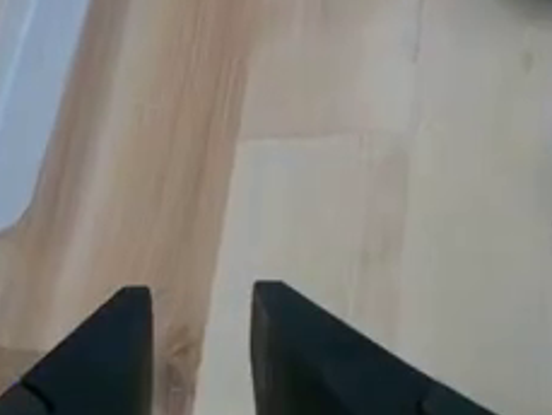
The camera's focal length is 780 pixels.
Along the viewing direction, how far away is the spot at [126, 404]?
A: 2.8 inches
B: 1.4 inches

A

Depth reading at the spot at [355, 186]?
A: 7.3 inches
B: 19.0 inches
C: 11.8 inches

A

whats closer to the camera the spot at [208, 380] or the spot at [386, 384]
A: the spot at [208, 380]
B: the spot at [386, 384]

B

